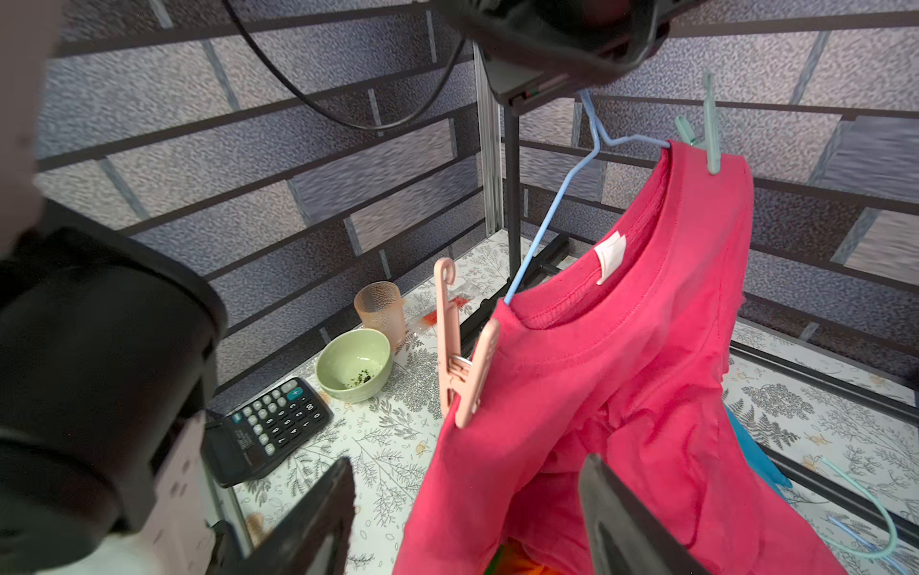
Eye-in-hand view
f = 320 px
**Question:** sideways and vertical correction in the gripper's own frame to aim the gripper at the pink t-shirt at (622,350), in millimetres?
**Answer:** 113 mm right, 53 mm down.

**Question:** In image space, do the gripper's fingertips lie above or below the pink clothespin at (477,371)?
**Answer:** Below.

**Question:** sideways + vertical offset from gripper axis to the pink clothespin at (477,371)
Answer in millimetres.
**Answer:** 6 mm right, 25 mm down.

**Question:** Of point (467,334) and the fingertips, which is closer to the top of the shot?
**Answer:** Point (467,334).

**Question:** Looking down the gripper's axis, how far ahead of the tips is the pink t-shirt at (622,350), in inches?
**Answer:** Roughly 5.1 in.

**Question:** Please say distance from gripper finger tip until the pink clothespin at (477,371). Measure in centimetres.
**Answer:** Roughly 7.7 cm.

